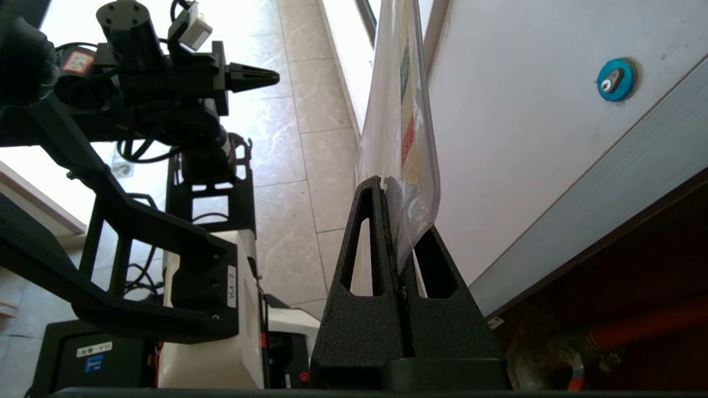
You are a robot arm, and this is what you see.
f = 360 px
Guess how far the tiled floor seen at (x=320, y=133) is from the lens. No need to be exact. It's about 200 cm away.
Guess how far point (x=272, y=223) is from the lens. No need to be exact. It's about 167 cm away.
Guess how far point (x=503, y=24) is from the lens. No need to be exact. It's about 63 cm away.
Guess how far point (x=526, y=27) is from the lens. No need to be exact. It's about 57 cm away.
